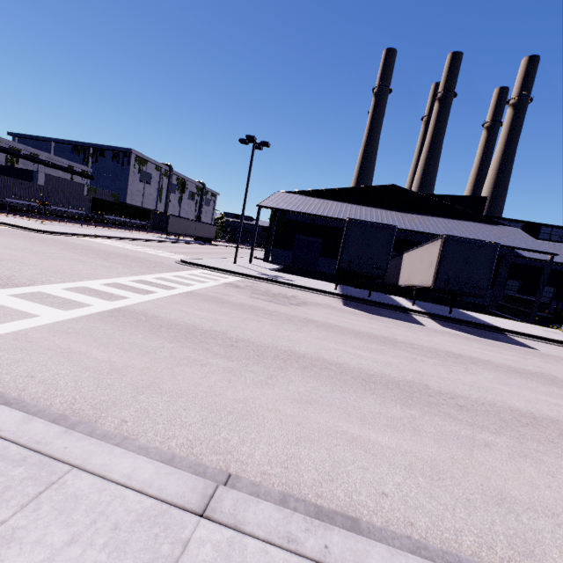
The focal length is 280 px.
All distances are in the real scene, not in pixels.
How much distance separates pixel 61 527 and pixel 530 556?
422cm

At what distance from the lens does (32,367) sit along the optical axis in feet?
14.3

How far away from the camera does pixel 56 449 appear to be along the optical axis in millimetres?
2637

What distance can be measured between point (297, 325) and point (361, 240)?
25.0 feet

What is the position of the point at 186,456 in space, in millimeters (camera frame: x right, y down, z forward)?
(-1045, 1940, 3111)

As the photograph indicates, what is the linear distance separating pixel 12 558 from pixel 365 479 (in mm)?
3191

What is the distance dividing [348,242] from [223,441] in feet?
43.0

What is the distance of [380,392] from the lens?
224 inches

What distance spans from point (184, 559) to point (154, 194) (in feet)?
246

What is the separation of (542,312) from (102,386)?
3011 cm

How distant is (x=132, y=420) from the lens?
361 centimetres

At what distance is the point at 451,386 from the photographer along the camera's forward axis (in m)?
6.70

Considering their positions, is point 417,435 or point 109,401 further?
point 417,435

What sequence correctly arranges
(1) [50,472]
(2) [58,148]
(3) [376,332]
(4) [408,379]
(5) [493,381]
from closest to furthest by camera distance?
1. (1) [50,472]
2. (4) [408,379]
3. (5) [493,381]
4. (3) [376,332]
5. (2) [58,148]

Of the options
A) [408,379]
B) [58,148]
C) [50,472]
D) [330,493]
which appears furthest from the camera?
[58,148]

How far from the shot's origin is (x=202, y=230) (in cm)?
5200

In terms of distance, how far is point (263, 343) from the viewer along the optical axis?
284 inches

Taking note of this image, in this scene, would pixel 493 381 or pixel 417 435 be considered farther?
pixel 493 381

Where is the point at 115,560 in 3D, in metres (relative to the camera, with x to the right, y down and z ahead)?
(-1.12, 1.88, 1.90)

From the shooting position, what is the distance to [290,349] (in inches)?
281

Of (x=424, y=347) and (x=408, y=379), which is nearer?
(x=408, y=379)

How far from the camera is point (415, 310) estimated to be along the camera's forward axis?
16.5m

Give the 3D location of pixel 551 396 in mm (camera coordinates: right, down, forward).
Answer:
(6985, 2974, 7293)
